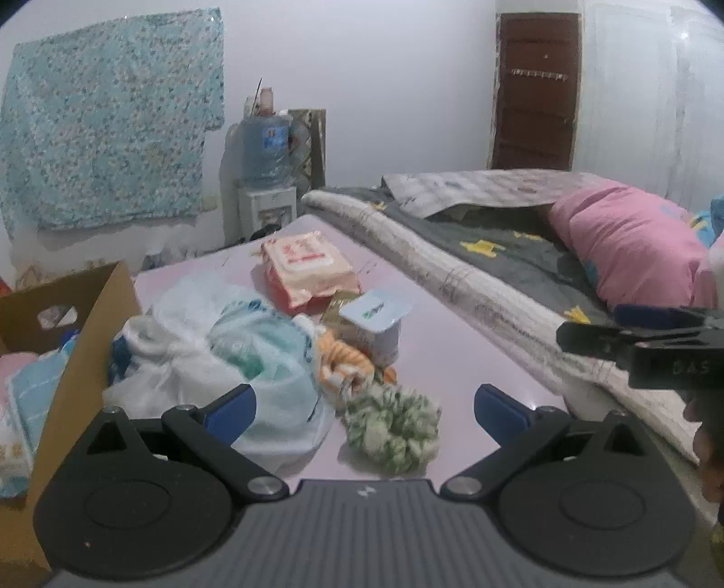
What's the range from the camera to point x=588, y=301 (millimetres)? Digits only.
446
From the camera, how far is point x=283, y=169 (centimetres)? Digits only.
158.5
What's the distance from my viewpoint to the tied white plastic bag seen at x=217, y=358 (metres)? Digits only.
0.236
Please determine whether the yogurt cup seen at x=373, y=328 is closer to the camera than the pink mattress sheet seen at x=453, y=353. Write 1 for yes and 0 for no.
1
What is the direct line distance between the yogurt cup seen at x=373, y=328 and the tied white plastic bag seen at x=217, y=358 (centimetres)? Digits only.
15.0
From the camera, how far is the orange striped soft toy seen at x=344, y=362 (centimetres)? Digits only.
32.0
